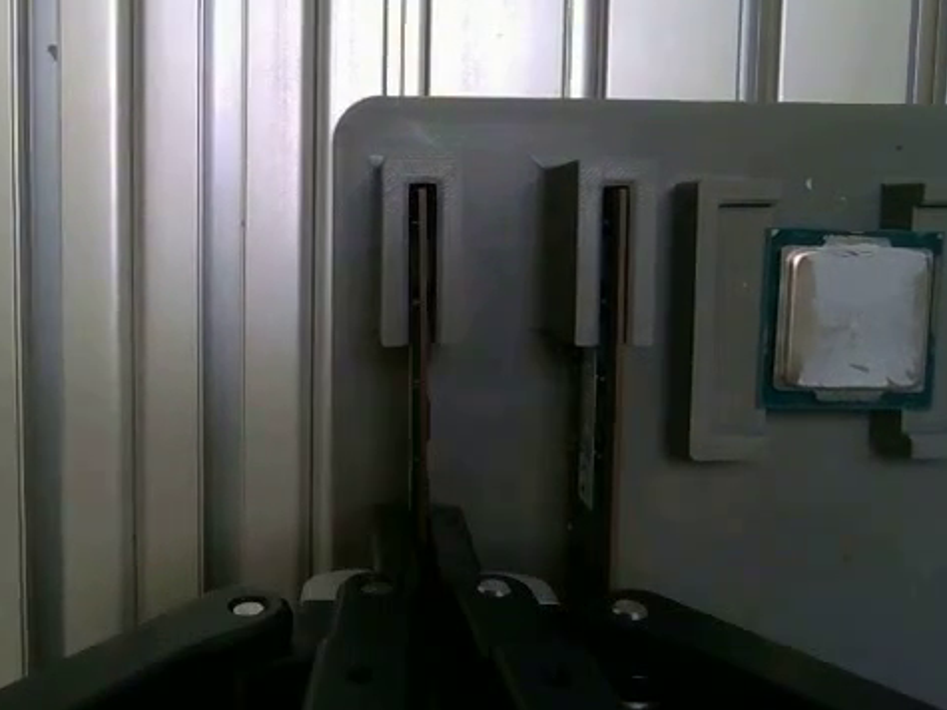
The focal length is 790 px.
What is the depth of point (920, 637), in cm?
17.5
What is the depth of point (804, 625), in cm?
17.4
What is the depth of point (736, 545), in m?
0.17
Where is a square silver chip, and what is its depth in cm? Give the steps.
Location: (854, 298)
Edges: (849, 391), (859, 238)
Apparent span = sqrt((859 - 849)**2 + (391 - 238)**2) = 153 px
Real span ~ 3.1 cm
Distance from the camera = focal length * real span / apparent span = 790 * 3.1 / 153 = 16.0 cm
